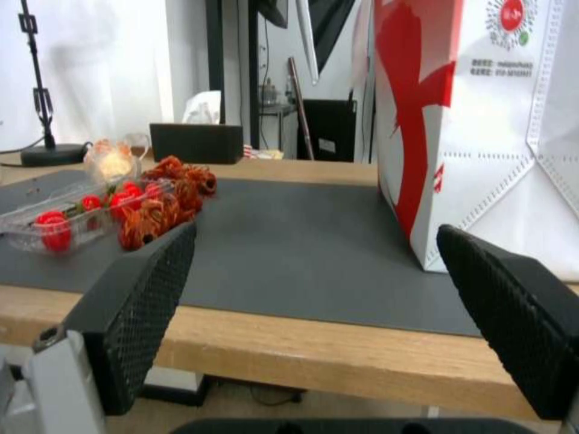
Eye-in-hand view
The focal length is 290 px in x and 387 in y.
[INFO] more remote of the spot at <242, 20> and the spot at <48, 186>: The spot at <242, 20>
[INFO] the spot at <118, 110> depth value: 87 cm
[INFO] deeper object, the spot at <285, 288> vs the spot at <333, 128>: The spot at <333, 128>
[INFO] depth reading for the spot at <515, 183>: 28 cm
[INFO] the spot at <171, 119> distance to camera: 88 cm
